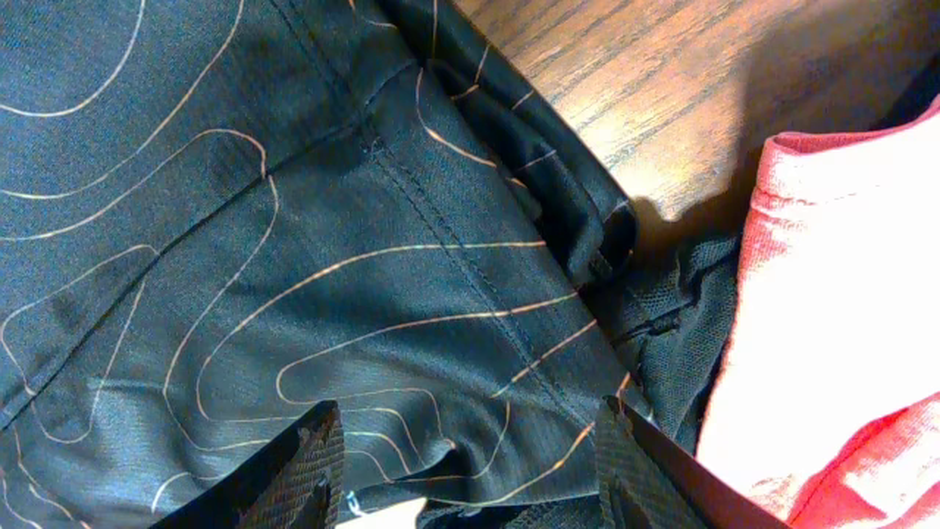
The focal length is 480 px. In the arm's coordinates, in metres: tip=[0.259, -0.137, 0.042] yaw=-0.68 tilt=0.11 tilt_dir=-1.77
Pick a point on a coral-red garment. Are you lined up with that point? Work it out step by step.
Coral-red garment: at (820, 440)
Going straight down, the gripper lands at: (457, 308)
Offset right in the picture ≈ 0.129 m
Offset up in the picture ≈ -0.062 m
Picture right, in the arm's axes = (cos(yaw), sin(yaw)) = (cos(-0.68), sin(-0.68)) = (0.778, -0.629)
Picture up, in the arm's axes = (-sin(yaw), cos(yaw)) = (0.629, 0.778)
Move = offset right × picture right + offset up × picture up = 0.129 × (0.778, -0.629) + (-0.062) × (0.629, 0.778) = (0.061, -0.129) m
New position = tip + move = (0.259, -0.137) + (0.061, -0.129) = (0.320, -0.266) m
Length of the move = √(0.061² + (-0.129)²) = 0.143 m
Lined up (within 0.02 m)? 0.143 ≥ 0.02, so no
